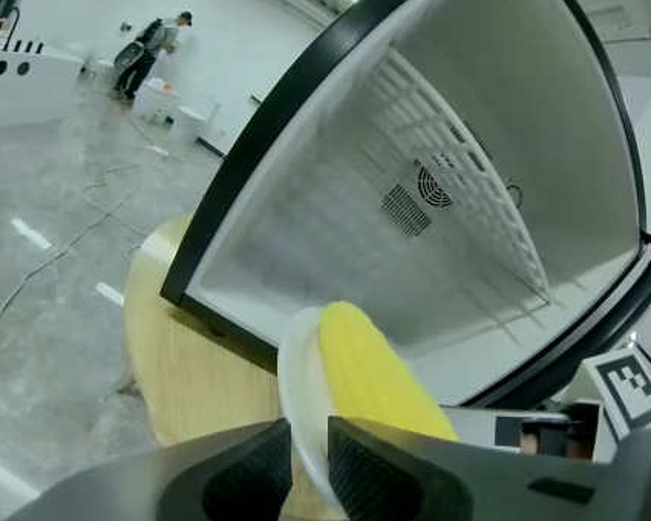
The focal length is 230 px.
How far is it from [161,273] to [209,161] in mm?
3122

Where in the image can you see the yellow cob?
[372, 377]

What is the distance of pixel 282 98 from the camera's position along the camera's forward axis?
0.135m

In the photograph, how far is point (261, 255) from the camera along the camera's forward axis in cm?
30.9

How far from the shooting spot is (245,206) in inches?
6.45

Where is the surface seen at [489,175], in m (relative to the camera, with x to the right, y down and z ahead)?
(0.150, -0.083, 0.193)

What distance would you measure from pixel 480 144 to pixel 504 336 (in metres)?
0.299

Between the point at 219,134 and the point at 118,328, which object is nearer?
the point at 118,328

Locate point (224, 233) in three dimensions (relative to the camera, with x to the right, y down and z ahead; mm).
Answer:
(-76, -22, 169)

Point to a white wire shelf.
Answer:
(457,178)

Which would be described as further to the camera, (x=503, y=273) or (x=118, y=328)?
(x=118, y=328)

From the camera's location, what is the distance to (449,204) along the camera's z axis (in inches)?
14.44

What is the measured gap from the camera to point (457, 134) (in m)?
0.187

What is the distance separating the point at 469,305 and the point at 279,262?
0.330m

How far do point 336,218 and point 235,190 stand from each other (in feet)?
0.786

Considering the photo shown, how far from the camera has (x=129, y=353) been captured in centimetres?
14.7

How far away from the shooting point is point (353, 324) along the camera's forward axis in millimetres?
142

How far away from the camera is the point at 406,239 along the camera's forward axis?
400mm

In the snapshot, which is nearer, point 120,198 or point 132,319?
point 132,319
